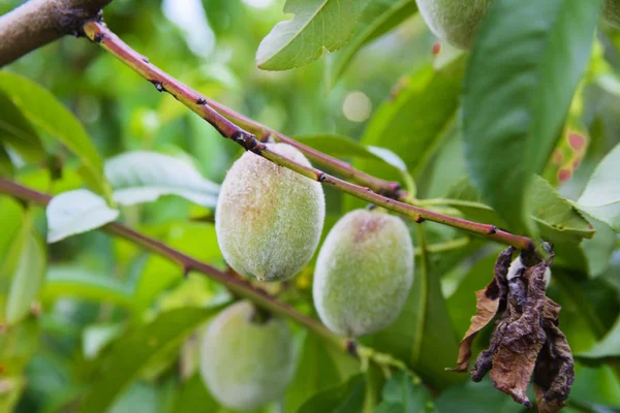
Q: How much further from the lens than pixel (x=339, y=279) is pixel (x=382, y=2), in centimeters? Write numbers in words.
A: eight centimetres
Q: Please tell me the depth of the withered leaf at pixel (x=521, y=336) as seen from the camera. (Unit: centimeters) Write numbers in words.
A: twenty-nine centimetres
Q: how far away is the unripe green peach at pixel (x=269, y=216) from the withered leaf at pixel (x=521, y=336)
(Unit: centimeters) Write numbers in words.
A: eight centimetres
Q: Camera distance of the unripe green peach at pixel (x=269, y=216), in centimeters? Write numbers in words.
A: thirty-one centimetres
Q: In this image, is pixel (x=61, y=213) over 55 centimetres away from the camera?
A: no
Q: From where this photo was taken, how far away is pixel (x=19, y=129), in centimeters? Write numbers in words.
A: forty-three centimetres
Q: How far would I have to move to get from pixel (x=339, y=279) to pixel (x=382, y=2) in a straight line, in centimeters? Write numbers in words.
A: fourteen centimetres
